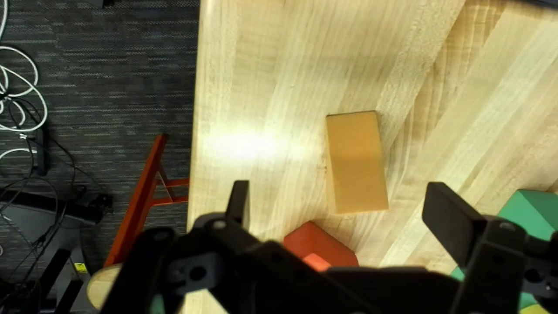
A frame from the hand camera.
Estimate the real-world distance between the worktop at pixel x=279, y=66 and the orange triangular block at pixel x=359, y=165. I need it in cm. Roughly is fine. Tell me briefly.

About 9cm, straight-line.

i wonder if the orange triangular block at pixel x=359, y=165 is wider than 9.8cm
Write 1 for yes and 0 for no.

0

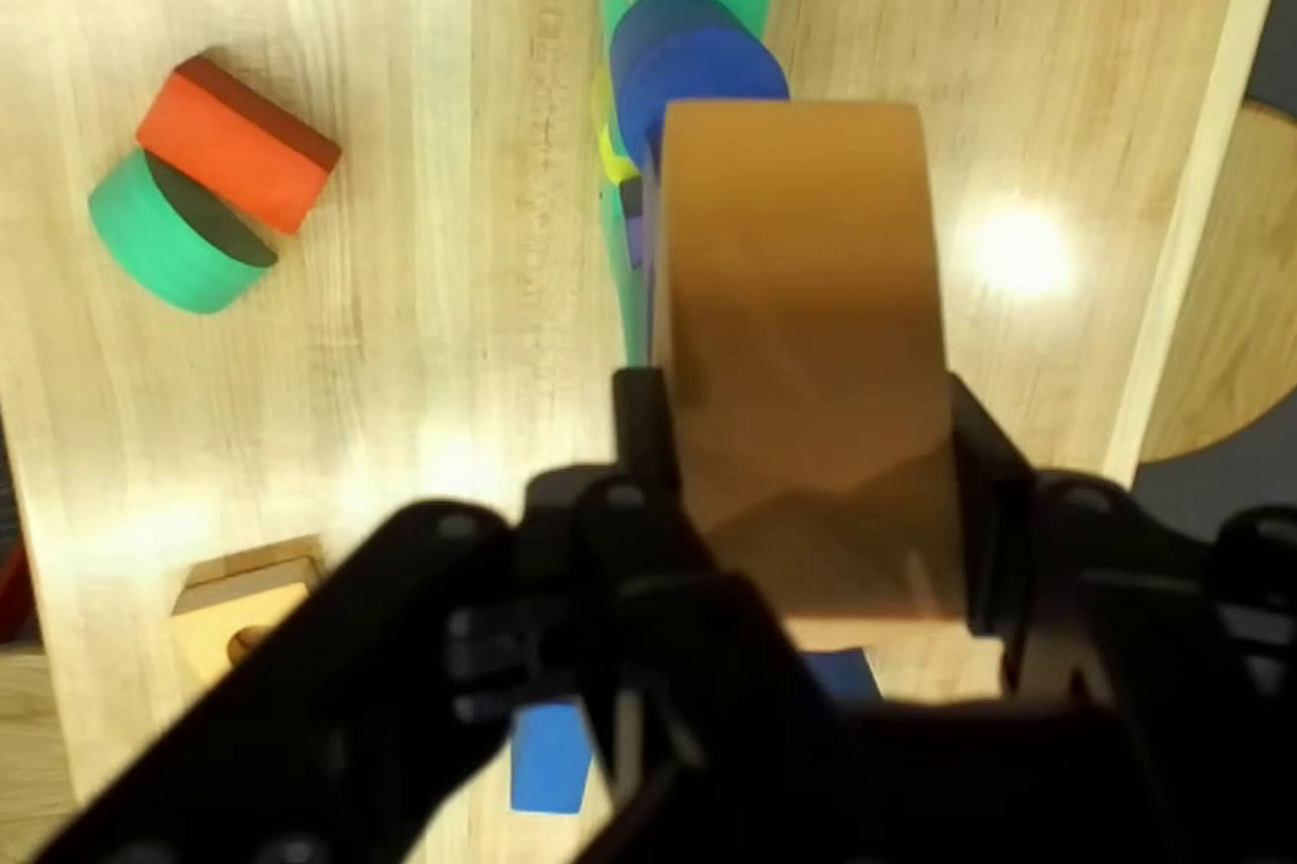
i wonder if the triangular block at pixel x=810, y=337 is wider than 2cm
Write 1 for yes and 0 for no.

1

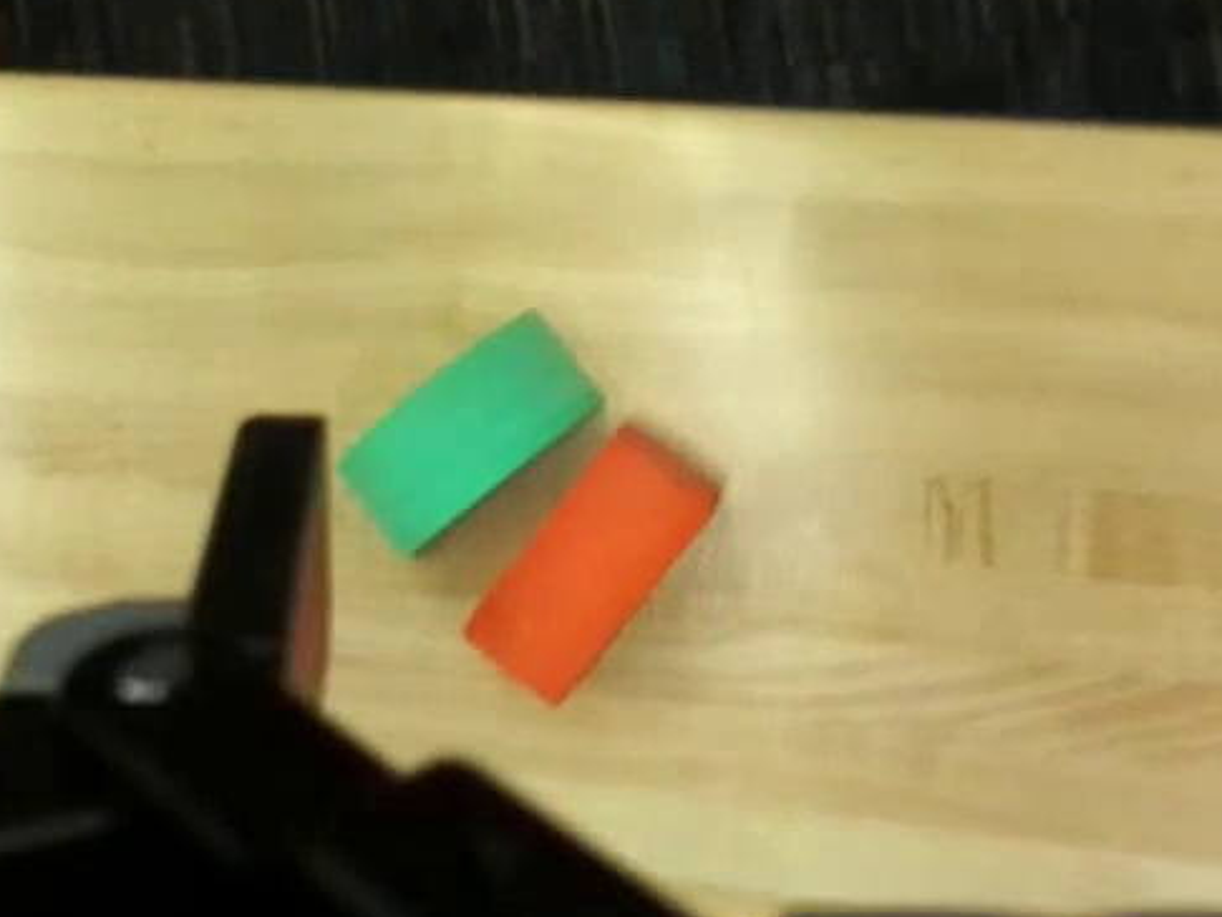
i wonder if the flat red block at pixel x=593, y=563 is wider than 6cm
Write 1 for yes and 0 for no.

0

